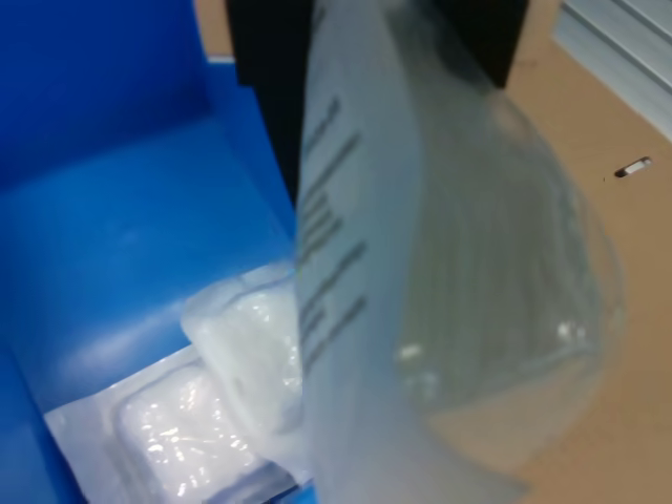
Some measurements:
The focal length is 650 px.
* **point-to-point distance the point at 144,58–the point at 274,402 (centimeters):** 16.6
* **nearest pick (the point at 85,195, the point at 72,397):** point at 72,397
* **measured depth of the point at 269,197 (centimeters):** 30.5
* **sensor-to-point at 238,188 distance (centimeters):** 31.4
* **estimated 3D distance, the point at 72,397 to the point at 269,197 (centimeters):** 11.9
* **the point at 274,402 z-depth (centimeters):** 23.3
* **measured depth of the point at 144,58 (centimeters):** 29.3
